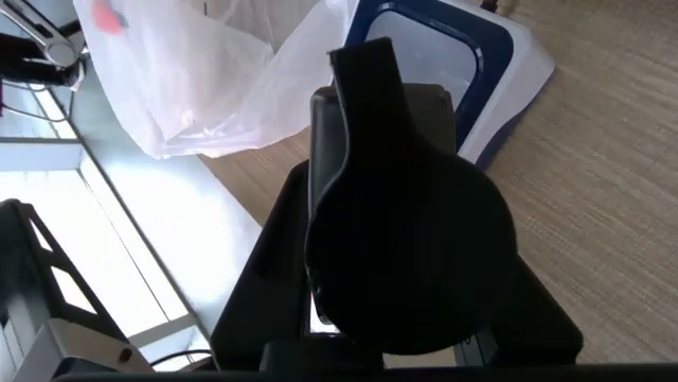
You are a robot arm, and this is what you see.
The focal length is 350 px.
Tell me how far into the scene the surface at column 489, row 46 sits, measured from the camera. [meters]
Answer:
Roughly 0.149 meters
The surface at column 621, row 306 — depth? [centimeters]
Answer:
Roughly 16.4 centimeters
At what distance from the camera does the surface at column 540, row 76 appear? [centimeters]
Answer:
Roughly 16.9 centimeters
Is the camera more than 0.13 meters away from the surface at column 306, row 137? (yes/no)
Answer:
Yes
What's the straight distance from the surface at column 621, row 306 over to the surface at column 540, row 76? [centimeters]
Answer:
Roughly 11.7 centimeters
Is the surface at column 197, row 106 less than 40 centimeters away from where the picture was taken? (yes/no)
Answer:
Yes
